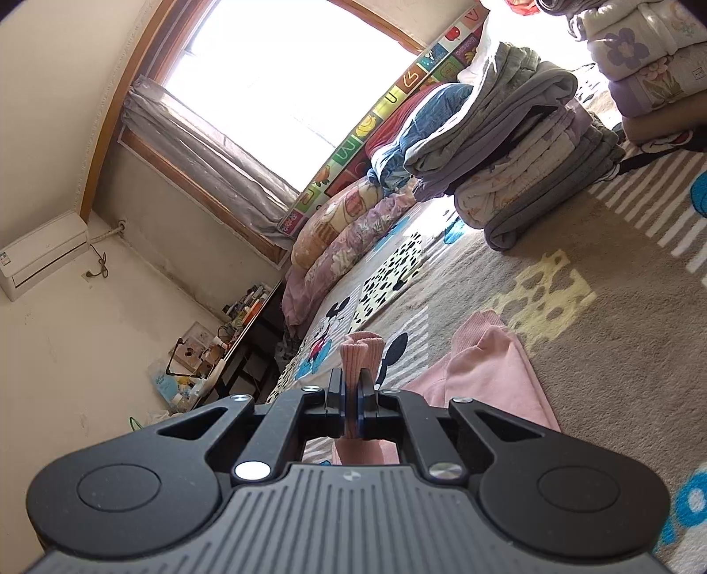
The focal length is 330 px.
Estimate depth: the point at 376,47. 1.35 m
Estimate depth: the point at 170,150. 1.71 m
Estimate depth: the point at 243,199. 1.79 m
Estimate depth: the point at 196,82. 1.56 m
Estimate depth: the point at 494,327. 0.32 m
